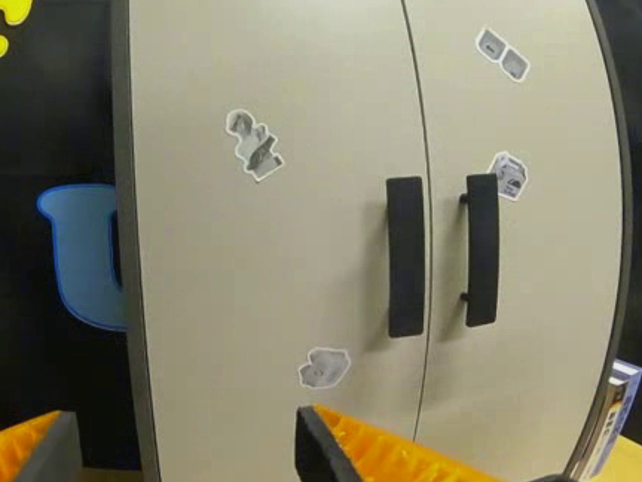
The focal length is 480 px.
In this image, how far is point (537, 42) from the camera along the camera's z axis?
1.462ft

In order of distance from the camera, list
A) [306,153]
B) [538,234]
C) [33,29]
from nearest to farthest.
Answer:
[306,153] < [538,234] < [33,29]

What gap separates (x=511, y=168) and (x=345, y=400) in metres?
0.293

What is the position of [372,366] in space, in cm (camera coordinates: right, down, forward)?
(5.2, 13.1, 42.8)

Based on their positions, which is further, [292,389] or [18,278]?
[18,278]

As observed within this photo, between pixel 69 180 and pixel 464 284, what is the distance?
0.714 metres

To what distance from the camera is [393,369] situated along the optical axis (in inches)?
17.05

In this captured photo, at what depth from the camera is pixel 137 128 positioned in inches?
14.50

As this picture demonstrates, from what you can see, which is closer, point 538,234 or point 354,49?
point 354,49

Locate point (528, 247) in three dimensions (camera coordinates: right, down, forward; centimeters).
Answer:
(21.5, 1.3, 45.7)

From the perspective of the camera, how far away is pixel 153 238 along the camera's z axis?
0.381m

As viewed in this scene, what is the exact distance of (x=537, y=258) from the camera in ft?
1.513

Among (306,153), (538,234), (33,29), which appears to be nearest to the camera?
(306,153)

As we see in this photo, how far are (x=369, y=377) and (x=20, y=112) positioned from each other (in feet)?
2.612

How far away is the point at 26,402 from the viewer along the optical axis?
0.784m

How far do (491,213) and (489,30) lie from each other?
0.709 ft

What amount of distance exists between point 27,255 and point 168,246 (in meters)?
0.564

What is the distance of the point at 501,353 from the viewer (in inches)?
18.18

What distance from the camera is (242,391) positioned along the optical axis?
1.338 feet

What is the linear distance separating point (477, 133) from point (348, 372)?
276 millimetres

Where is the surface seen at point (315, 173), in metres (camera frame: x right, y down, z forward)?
(-0.003, -0.064, 0.398)

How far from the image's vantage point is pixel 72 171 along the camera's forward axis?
785 mm

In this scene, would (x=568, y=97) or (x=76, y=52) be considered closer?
(x=568, y=97)
